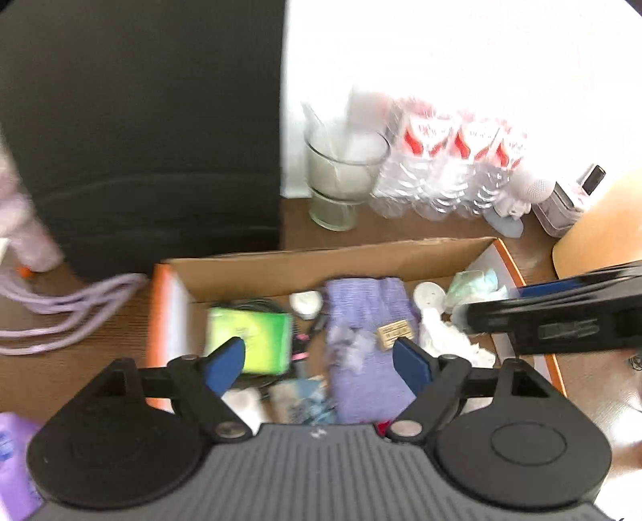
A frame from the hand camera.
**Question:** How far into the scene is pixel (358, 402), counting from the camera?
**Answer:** 229 millimeters

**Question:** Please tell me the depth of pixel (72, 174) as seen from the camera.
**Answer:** 175 millimeters

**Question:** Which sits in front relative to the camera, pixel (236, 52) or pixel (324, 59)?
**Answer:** pixel (236, 52)

